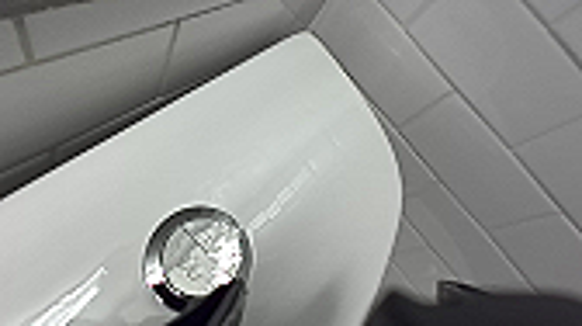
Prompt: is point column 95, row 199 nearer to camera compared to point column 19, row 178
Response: yes

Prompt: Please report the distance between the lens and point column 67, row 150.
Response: around 296 mm

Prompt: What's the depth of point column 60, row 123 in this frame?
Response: around 258 mm

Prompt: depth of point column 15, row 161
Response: around 254 mm

